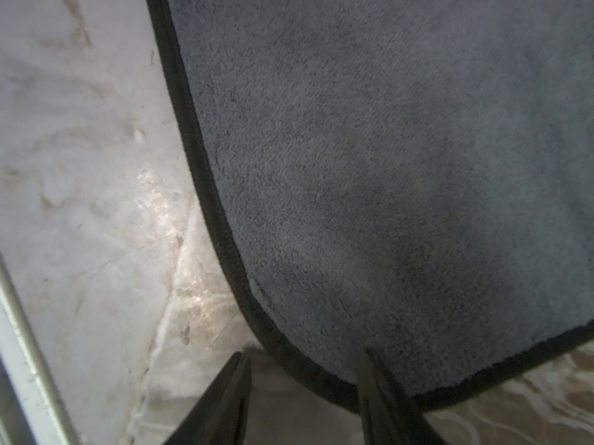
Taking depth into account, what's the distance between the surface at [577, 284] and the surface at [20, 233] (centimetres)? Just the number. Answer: 22.6
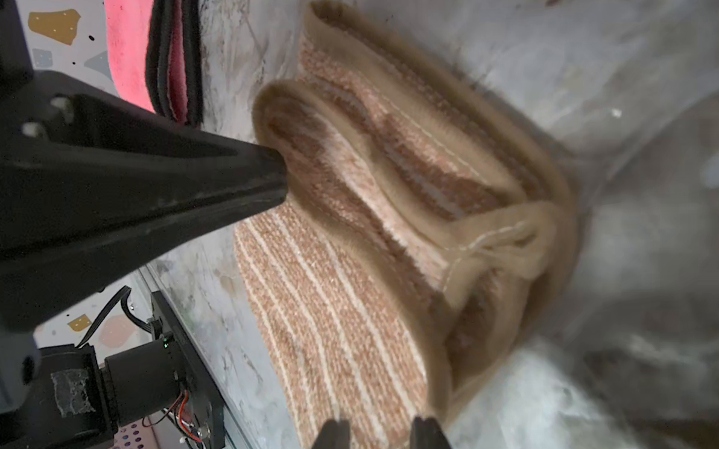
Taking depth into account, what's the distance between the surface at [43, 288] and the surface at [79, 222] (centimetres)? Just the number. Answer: 1.7
